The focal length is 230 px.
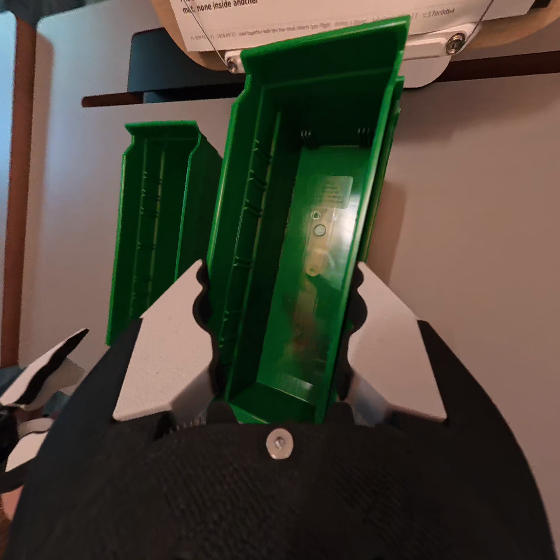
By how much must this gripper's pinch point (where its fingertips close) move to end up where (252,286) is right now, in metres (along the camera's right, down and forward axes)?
(-0.023, 0.020, 0.042)

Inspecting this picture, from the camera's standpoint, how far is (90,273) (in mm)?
461

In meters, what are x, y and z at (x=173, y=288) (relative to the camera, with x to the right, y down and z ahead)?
(-0.047, 0.004, 0.102)

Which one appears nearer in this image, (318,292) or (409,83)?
(318,292)

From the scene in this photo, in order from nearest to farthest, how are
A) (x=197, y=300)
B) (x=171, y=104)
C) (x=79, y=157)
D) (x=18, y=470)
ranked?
(x=197, y=300) < (x=18, y=470) < (x=171, y=104) < (x=79, y=157)

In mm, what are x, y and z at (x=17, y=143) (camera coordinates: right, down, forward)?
(-551, -287, 494)

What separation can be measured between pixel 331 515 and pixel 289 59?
0.663 ft

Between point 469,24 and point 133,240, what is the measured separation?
383 millimetres

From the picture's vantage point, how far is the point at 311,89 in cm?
15.9

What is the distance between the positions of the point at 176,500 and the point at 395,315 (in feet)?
0.27

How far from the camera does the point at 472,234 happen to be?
10.26 inches

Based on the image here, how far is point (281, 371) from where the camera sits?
22.2 centimetres

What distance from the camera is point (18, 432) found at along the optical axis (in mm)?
256

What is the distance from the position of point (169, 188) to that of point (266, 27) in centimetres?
22.3

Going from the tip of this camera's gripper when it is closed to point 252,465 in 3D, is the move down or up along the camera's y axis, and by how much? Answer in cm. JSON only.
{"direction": "down", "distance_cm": 5.1}

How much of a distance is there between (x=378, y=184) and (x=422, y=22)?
0.451 feet

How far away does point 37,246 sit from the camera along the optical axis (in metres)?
0.51

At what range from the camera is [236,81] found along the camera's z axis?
34.6 cm

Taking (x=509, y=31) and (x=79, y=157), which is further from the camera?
(x=79, y=157)

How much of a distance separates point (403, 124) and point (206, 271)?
0.30 m

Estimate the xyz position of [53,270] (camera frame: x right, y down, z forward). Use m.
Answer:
(-0.479, -0.021, 0.497)

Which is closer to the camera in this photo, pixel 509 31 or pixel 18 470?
pixel 509 31

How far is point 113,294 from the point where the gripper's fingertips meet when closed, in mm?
263

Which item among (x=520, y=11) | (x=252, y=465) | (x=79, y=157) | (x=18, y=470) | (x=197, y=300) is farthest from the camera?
(x=79, y=157)

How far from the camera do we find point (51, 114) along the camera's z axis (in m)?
0.48

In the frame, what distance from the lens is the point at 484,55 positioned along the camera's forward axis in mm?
251

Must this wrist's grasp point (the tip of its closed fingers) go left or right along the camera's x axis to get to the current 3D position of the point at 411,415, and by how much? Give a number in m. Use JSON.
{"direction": "right", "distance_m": 0.033}
